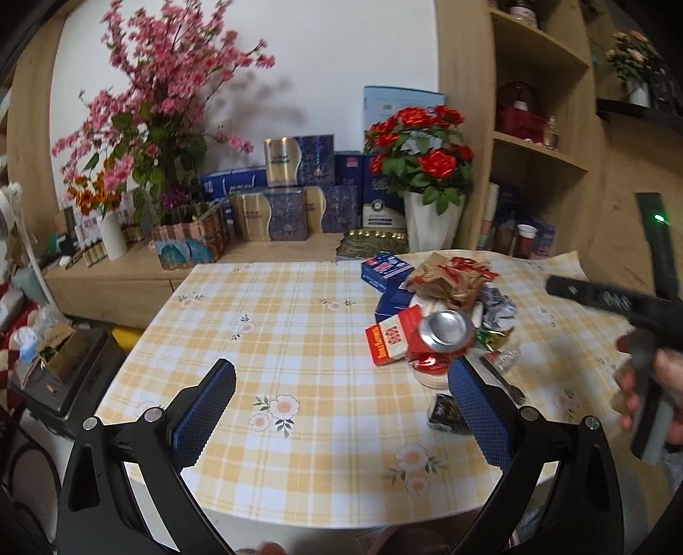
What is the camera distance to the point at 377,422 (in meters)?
0.29

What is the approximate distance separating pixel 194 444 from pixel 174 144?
1.00 metres

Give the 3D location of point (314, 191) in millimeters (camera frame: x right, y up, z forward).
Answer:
(-79, 289, 785)

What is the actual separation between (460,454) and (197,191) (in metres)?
1.03

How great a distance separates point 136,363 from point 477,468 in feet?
1.77

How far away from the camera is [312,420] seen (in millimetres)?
298

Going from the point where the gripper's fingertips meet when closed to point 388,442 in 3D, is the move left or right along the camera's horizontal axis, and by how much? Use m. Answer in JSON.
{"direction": "right", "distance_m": 0.058}

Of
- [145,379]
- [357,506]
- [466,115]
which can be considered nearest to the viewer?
[357,506]

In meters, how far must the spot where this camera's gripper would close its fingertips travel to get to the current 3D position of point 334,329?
0.31

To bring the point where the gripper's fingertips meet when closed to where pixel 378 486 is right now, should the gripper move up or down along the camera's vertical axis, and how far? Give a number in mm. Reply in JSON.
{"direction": "down", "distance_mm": 185}

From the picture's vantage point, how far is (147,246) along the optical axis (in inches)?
34.20

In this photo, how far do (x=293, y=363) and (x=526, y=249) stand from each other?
2.556 feet

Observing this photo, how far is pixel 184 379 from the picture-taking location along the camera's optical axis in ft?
1.10

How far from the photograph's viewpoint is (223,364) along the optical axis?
3.82 inches

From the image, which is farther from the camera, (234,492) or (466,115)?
(466,115)

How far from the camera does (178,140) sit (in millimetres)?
700

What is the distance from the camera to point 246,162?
2.892ft

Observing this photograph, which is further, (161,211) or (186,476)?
(161,211)

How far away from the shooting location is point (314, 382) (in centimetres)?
34.9

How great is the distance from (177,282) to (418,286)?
26.82 inches

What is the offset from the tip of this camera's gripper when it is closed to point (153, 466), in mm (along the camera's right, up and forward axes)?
(-48, -13, -88)

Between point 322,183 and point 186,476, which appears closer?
point 186,476

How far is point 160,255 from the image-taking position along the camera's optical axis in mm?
666

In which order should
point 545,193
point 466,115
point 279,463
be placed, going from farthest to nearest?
1. point 545,193
2. point 466,115
3. point 279,463

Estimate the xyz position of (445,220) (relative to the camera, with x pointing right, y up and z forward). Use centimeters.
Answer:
(27.6, 16.6, 63.6)

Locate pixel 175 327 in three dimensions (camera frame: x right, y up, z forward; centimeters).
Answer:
(-31.7, -8.4, 43.3)

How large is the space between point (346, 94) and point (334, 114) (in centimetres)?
8.8
